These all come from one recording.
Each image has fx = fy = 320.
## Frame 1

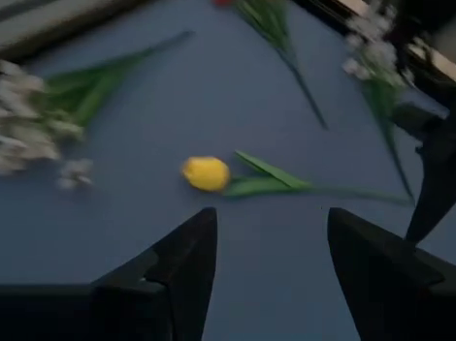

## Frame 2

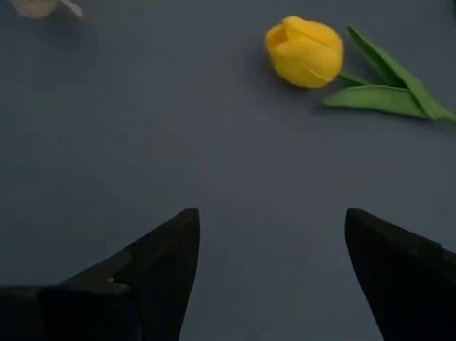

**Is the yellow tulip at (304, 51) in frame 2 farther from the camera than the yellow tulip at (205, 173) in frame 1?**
no

